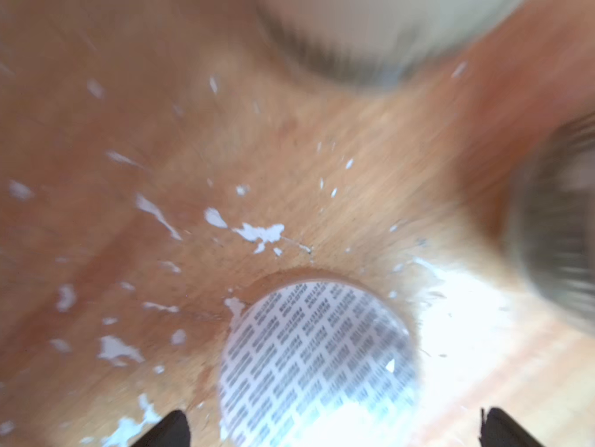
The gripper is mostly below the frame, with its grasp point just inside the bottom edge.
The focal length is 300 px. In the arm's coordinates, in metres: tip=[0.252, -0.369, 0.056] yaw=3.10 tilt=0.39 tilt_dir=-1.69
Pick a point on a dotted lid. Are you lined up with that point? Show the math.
Dotted lid: pixel (316, 367)
Going straight down, the gripper lands at: (329, 381)
Gap right in the picture ≈ -0.006 m
Gap up in the picture ≈ 0.005 m
Picture right, in the arm's axes = (cos(yaw), sin(yaw)) = (cos(3.10), sin(3.10)) = (-0.999, 0.042)
Picture up, in the arm's axes = (-sin(yaw), cos(yaw)) = (-0.042, -0.999)
Move = gap right × picture right + gap up × picture up = -0.006 × (-0.999, 0.042) + 0.005 × (-0.042, -0.999) = (0.006, -0.005) m
Goal = tip + move = (0.252, -0.369) + (0.006, -0.005) = (0.258, -0.374) m
Distance to move = √(0.006² + (-0.005)²) = 0.008 m
Lined up (within 0.02 m)? 0.008 < 0.02, so yes
